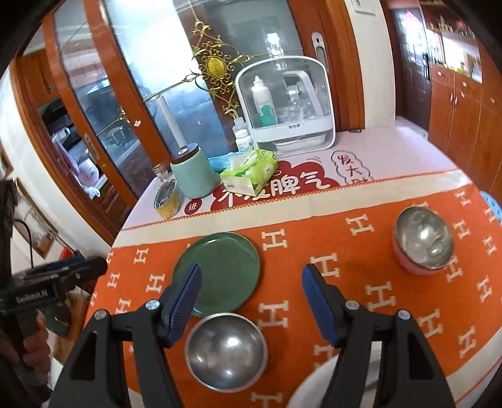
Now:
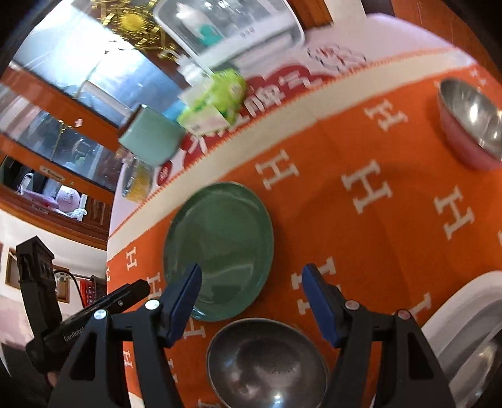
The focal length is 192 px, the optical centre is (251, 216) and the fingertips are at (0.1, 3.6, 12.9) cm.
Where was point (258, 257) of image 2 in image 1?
[243, 287]
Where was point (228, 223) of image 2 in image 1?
[231, 261]
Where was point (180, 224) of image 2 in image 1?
[196, 249]
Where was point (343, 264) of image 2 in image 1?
[293, 307]
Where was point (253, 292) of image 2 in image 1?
[232, 305]
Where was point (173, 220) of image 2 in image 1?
[191, 245]
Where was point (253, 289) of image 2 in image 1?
[233, 304]
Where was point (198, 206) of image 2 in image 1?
[213, 242]
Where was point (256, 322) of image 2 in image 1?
[231, 318]
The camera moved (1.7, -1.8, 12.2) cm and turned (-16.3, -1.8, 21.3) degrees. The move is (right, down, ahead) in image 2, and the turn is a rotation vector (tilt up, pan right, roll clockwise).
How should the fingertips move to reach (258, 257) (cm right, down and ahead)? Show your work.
Same point in image 1: (243, 287)
Lens distortion: too large to triangulate
Depth: about 19.9 cm
Right of the camera: about 0.7 cm
Down from the camera: about 4.4 cm
Offset = (right, down, depth) - fingertips = (0.7, 4.4, 19.9) - (0.1, 3.6, 12.9) = (0.6, 0.8, 7.0) cm
Would the fingertips close on that exact spot? no
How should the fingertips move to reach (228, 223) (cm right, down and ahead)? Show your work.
Same point in image 1: (231, 261)
Lens distortion: small
Corrected for the turn = (231, 261) rotated by (16.3, 1.8, -21.3) degrees = (245, 210)
Parallax in x = 245 - 228 = 17 px
Pixels from centre = 245 - 251 = -6 px
Depth = (focal length * move right - pixels from centre * move ahead) / parallax = (192 * 1.7 - (-6) * 12.2) / 17 = (326.4 - (-73.2)) / 17 = 399.6 / 17 = 23.5 cm
Right of the camera: about -2.9 cm
Down from the camera: about 1.0 cm
Offset = (right, down, depth) - fingertips = (-2.9, 1.0, 23.5) - (0.1, 3.6, 12.9) = (-3.0, -2.6, 10.6) cm
Would the fingertips close on that exact spot? no
